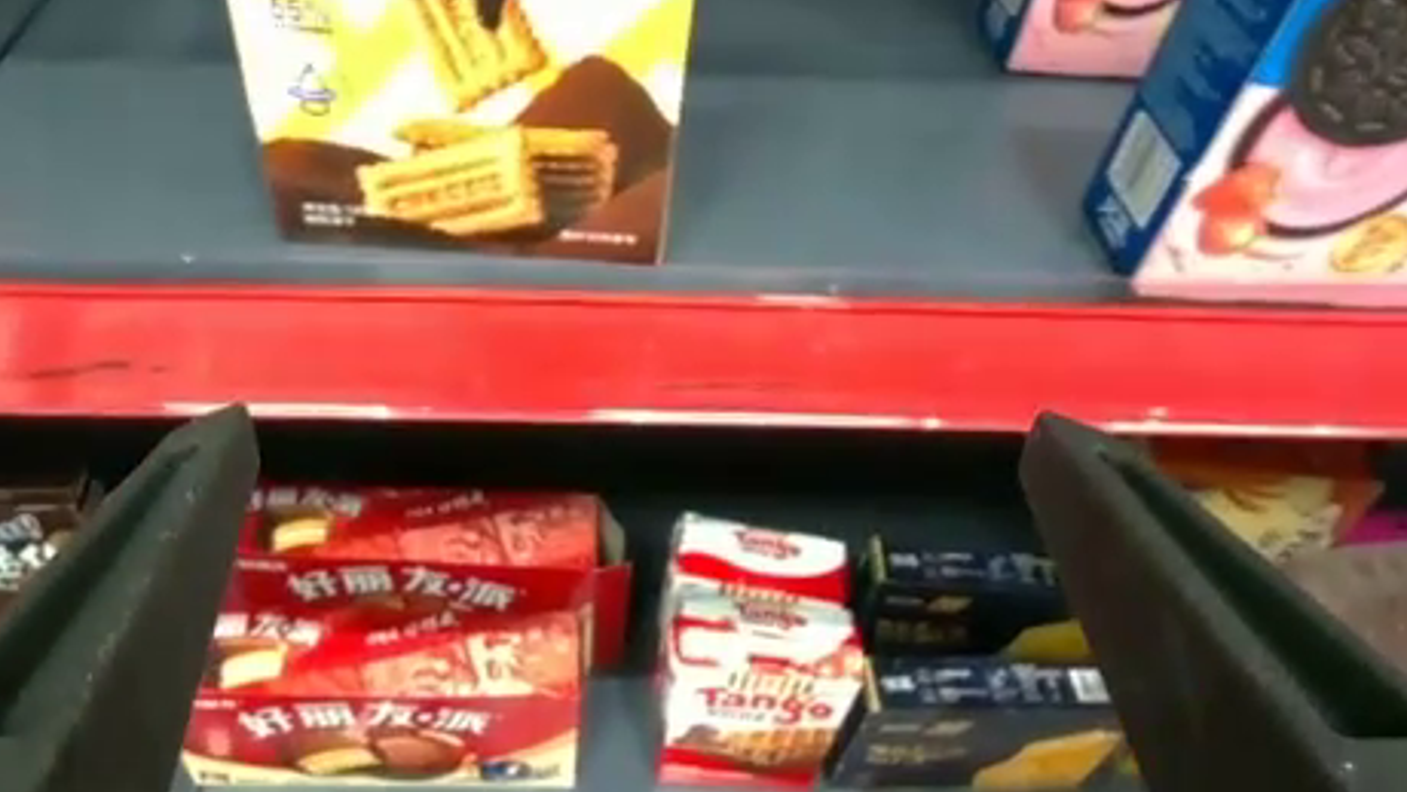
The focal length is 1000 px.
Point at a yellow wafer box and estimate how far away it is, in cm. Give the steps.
Location: (463, 44)
Edge pixels: (246, 90), (683, 90)
Size in pixels = 683 - 246 = 437 px
Actual size ~ 11.7 cm
Distance = focal length * actual size / size in pixels = 1000 * 11.7 / 437 = 26.8 cm
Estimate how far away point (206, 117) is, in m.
0.35
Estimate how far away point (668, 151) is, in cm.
27.5
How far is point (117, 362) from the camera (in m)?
0.30
